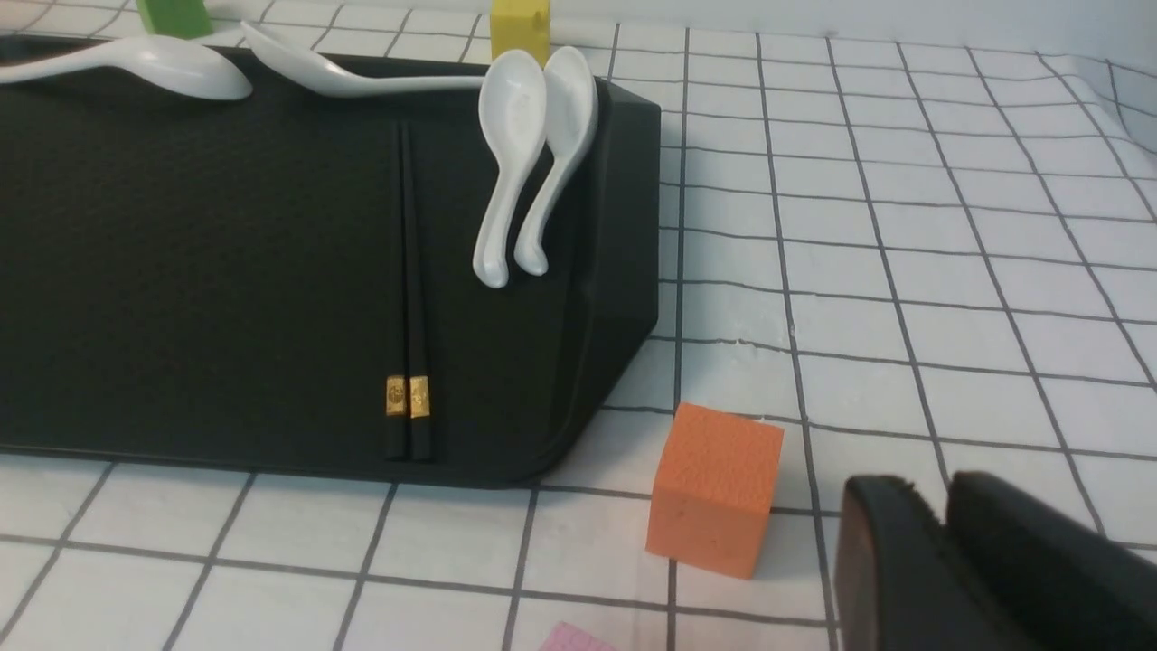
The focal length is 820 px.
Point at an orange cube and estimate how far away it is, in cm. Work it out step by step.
Position in the image: (715, 489)
Opposite edges: (694, 566), (733, 414)
Apparent size = √((733 − 694)² + (566 − 414)²) = 157 px
Actual size ≈ 4.9 cm
Depth = focal length × actual size / apparent size = 820 × 4.9 / 157 = 25.6 cm
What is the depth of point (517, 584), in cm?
25.3
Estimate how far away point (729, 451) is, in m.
0.246
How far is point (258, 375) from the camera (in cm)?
31.1
